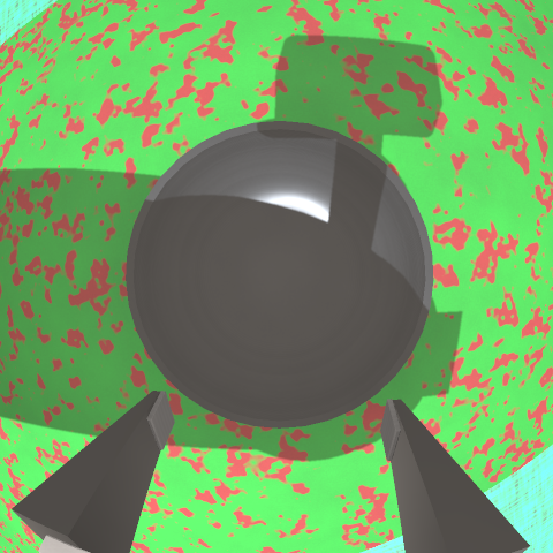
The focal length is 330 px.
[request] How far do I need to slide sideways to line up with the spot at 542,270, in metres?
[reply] Right: 0.13 metres.
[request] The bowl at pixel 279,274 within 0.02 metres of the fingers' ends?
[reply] Nope.
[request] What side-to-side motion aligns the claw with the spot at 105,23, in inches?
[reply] Left: 4 inches.
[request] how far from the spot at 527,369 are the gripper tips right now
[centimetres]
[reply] 13 centimetres.
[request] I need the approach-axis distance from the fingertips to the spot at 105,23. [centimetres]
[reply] 7 centimetres.
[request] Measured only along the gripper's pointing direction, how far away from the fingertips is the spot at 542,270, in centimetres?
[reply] 5 centimetres.
